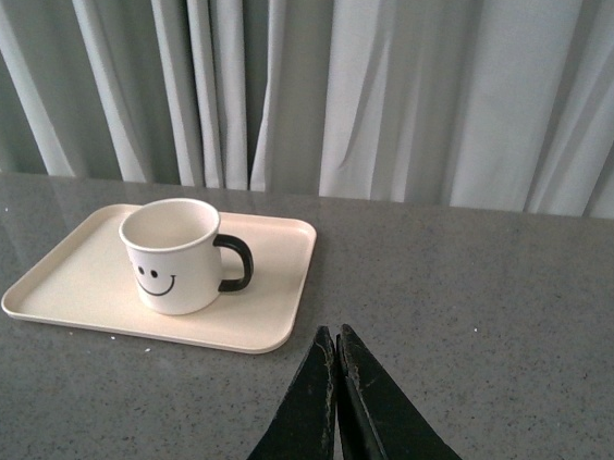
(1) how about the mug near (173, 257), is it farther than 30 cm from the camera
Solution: yes
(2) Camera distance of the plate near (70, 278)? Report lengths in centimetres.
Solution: 48.0
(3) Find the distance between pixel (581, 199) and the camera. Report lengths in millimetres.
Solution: 587
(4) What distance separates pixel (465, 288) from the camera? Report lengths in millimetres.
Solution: 478
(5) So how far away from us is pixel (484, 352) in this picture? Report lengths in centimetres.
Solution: 39.8
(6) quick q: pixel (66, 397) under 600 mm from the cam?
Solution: yes
